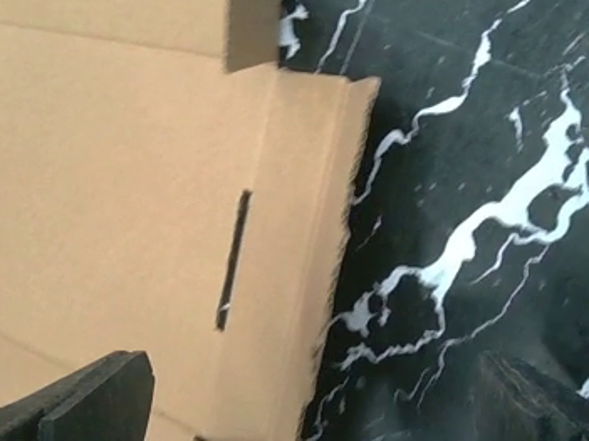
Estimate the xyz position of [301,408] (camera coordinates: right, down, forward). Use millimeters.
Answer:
(2, 57, 195)

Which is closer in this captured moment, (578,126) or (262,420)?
(578,126)

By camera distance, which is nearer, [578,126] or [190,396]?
[578,126]

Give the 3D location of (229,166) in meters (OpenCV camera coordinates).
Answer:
(-0.022, -0.018, 0.230)

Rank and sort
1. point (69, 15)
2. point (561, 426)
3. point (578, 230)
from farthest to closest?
point (69, 15), point (578, 230), point (561, 426)

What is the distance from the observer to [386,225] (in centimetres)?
19.9

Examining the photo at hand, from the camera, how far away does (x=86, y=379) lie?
124 mm

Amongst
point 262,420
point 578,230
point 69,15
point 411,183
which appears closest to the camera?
point 578,230

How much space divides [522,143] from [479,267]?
36mm

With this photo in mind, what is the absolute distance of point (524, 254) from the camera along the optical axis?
176 mm

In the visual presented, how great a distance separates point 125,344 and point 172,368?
2.5 cm

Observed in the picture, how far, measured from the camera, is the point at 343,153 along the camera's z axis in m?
0.20

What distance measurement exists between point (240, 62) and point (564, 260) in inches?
4.16

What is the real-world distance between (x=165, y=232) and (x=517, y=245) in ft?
0.42

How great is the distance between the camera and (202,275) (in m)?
0.23

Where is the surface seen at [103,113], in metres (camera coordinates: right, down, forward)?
(-0.073, -0.040, 0.264)

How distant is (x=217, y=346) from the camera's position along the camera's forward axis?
0.23 meters

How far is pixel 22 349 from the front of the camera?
0.29 meters

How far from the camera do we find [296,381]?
204mm

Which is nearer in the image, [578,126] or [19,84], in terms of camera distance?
[578,126]

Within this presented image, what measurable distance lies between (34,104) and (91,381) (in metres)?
0.19

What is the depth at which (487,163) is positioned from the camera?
0.18 metres

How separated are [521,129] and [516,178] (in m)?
0.01
